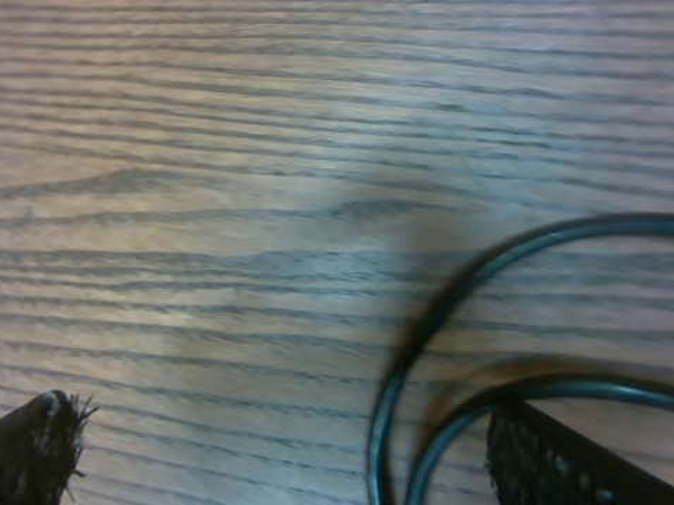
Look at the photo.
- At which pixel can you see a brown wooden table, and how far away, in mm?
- column 127, row 169, 134mm
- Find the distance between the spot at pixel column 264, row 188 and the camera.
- 127mm
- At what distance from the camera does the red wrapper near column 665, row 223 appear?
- no red wrapper visible
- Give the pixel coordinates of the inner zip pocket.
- inner zip pocket not found
